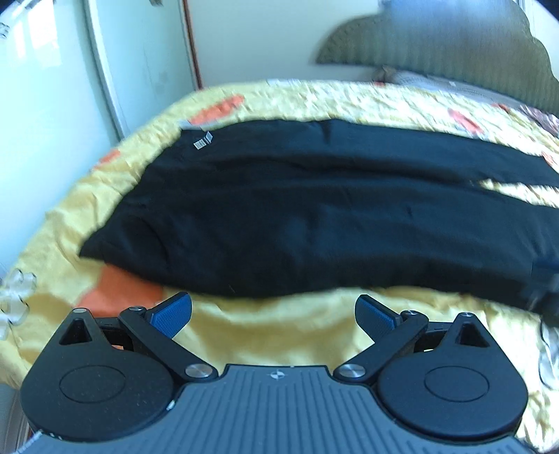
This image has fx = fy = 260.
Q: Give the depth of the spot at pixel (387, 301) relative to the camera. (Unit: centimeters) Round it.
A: 18
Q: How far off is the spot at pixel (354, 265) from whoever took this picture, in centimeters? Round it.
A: 20
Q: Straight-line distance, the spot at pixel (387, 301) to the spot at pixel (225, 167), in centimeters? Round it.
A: 24
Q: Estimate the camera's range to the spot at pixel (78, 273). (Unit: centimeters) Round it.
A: 21
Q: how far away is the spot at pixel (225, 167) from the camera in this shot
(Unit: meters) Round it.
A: 0.31
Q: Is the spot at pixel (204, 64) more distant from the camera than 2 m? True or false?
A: False
